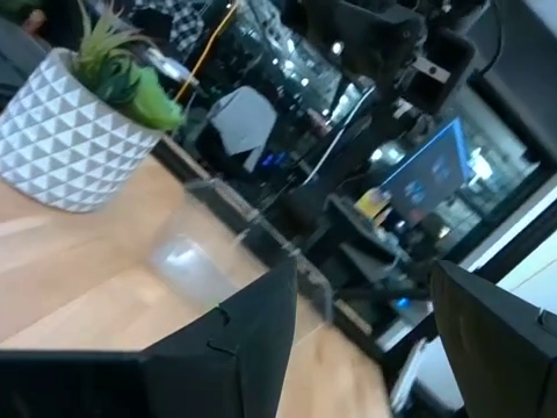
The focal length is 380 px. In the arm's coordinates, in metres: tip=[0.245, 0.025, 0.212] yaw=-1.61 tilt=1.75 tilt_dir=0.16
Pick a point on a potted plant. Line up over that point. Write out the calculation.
Potted plant: pixel (85, 120)
Going straight down, the gripper lands: below the picture
Gap right in the picture ~ -0.227 m
Gap up in the picture ~ 0.256 m
Picture right, in the arm's axes = (cos(yaw), sin(yaw)) = (cos(-1.61), sin(-1.61)) = (-0.039, -0.999)
Picture up, in the arm's axes = (-sin(yaw), cos(yaw)) = (0.999, -0.039)
Move = gap right * picture right + gap up * picture up = -0.227 * (-0.039, -0.999) + 0.256 * (0.999, -0.039) = (0.265, 0.217) m
Target = tip + move = (0.245, 0.025) + (0.265, 0.217) = (0.510, 0.242) m
Length of the move = sqrt(0.265**2 + 0.217**2) = 0.343 m
Lined up before the move (within 0.02 m)? 0.343 >= 0.02, so no
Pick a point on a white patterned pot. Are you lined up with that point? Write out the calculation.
White patterned pot: pixel (66, 149)
Going straight down, the gripper lands: below the picture
Gap right in the picture ~ -0.222 m
Gap up in the picture ~ 0.260 m
Picture right, in the arm's axes = (cos(yaw), sin(yaw)) = (cos(-1.61), sin(-1.61)) = (-0.039, -0.999)
Picture up, in the arm's axes = (-sin(yaw), cos(yaw)) = (0.999, -0.039)
Move = gap right * picture right + gap up * picture up = -0.222 * (-0.039, -0.999) + 0.260 * (0.999, -0.039) = (0.268, 0.212) m
Target = tip + move = (0.245, 0.025) + (0.268, 0.212) = (0.513, 0.237) m
Length of the move = sqrt(0.268**2 + 0.212**2) = 0.342 m
Lined up (within 0.02 m)? 0.342 >= 0.02, so no
